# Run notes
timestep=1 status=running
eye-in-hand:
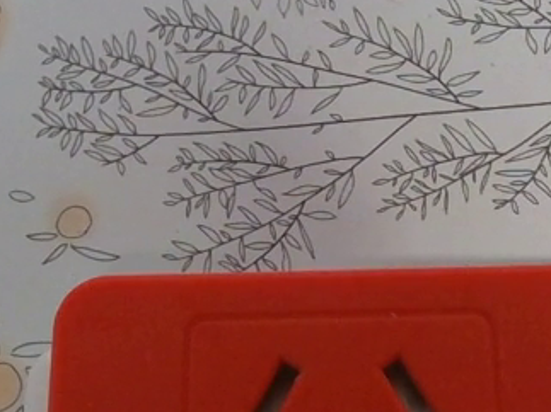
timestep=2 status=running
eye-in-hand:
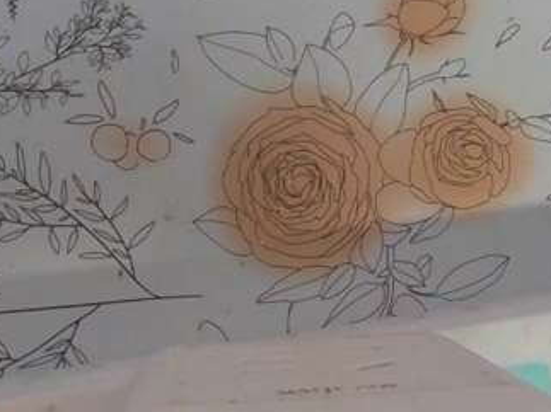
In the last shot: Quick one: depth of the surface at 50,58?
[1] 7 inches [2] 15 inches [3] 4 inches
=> 1
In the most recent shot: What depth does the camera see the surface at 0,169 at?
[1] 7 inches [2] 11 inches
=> 1
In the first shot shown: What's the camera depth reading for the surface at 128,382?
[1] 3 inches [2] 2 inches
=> 1
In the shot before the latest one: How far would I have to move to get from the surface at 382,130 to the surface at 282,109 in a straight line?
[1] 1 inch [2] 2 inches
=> 1
